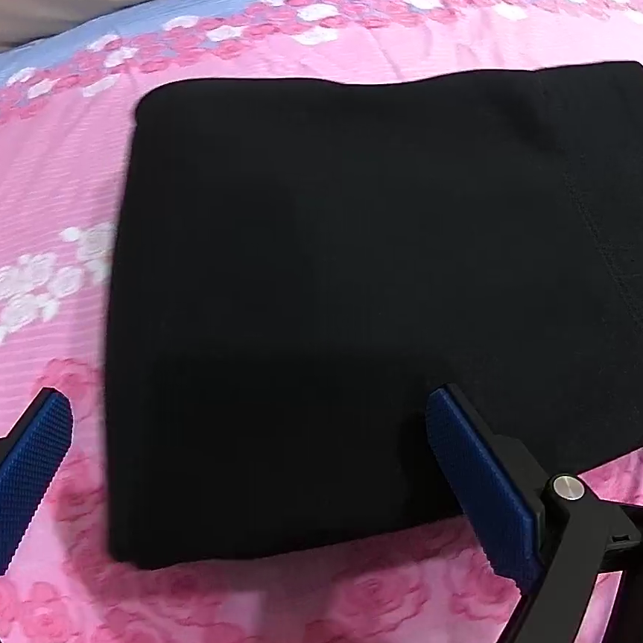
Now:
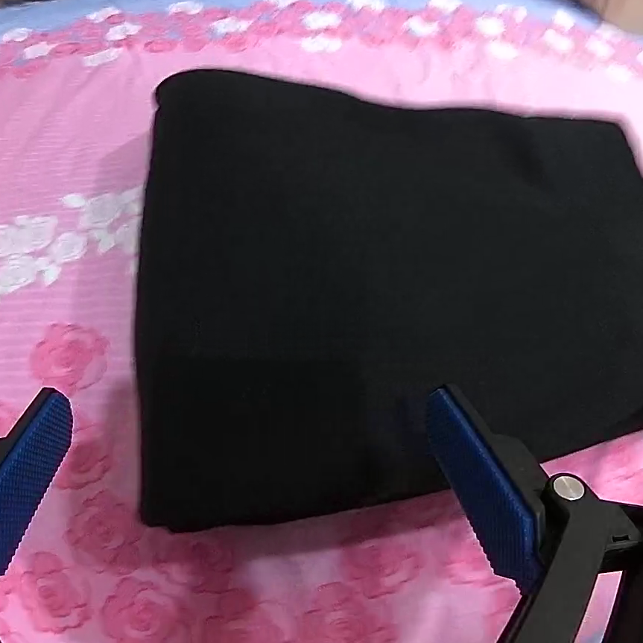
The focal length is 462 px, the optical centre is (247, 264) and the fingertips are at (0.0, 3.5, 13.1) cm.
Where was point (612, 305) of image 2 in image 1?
[640, 284]
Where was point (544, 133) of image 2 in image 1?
[546, 87]
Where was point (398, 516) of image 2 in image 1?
[402, 546]
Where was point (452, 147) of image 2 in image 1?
[442, 124]
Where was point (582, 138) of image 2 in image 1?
[590, 87]
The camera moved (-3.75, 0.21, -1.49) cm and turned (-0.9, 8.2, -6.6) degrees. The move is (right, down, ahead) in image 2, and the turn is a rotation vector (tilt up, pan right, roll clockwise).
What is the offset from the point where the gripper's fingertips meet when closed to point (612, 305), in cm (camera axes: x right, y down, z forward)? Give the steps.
In image 1: (640, 284)
Lens distortion: too large to triangulate
Depth ≈ 15.6 cm
Right of the camera ≈ 16.0 cm
Down from the camera ≈ 1.8 cm
Offset = (right, down, depth) − fingertips = (16.0, 1.8, 15.6) − (0.0, 3.5, 13.1) = (16.0, -1.7, 2.5) cm
Between the fingers? no
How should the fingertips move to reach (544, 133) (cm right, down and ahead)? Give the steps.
In image 1: (546, 87)
Lens distortion: noticeable, but triangulation still works here
Without the rotation = (546, 87) rotated by (0.9, -8.2, 6.6) degrees = (478, 122)
Parallax in x = 478 − 544 = -66 px
Pixels from centre = 478 − 247 = 231 px
Depth = (focal length × move right − pixels from centre × move ahead) / parallax = (462 × (-3.75) − 231 × (-1.49)) / (-66) = (-1732.5 − (-344.19)) / (-66) = -1388.31 / (-66) = 21.0 cm
Right of the camera ≈ 16.4 cm
Down from the camera ≈ -7.3 cm
Offset = (right, down, depth) − fingertips = (16.4, -7.3, 21.0) − (0.0, 3.5, 13.1) = (16.4, -10.8, 7.9) cm
Between the fingers? no
